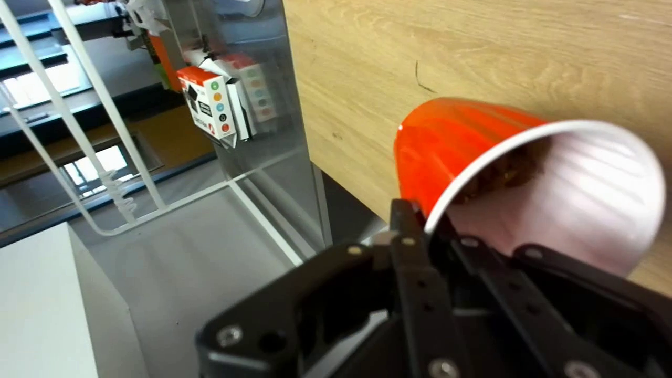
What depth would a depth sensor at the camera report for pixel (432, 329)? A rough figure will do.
0.08 meters.
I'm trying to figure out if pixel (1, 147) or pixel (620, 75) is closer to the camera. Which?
Pixel (620, 75).
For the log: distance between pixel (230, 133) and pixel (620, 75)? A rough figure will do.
1.00 meters.
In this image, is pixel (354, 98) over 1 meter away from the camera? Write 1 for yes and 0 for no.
0
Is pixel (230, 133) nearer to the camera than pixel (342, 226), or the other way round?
Pixel (342, 226).
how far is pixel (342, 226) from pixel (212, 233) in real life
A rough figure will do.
0.57 meters.
